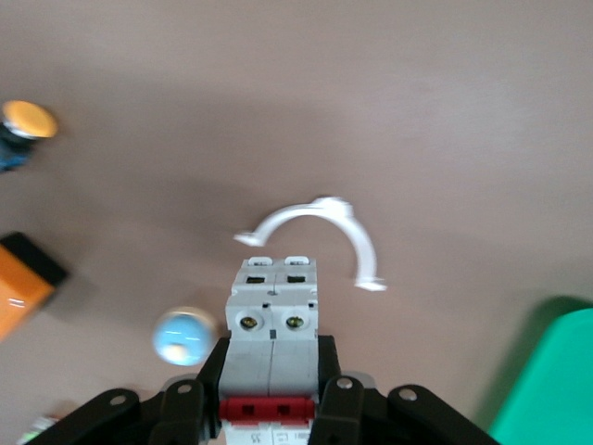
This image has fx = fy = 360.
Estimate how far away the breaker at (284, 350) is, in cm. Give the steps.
Physical size ≈ 3.4 cm
Opposite edges: (228, 350), (318, 350)
Size in the image = 318 - 228 = 90 px
Distance from the camera = focal length × physical size / size in the image = 360 × 3.4 / 90 = 13.6 cm
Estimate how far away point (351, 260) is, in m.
0.375
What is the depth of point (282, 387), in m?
0.122
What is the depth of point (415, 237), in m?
0.361
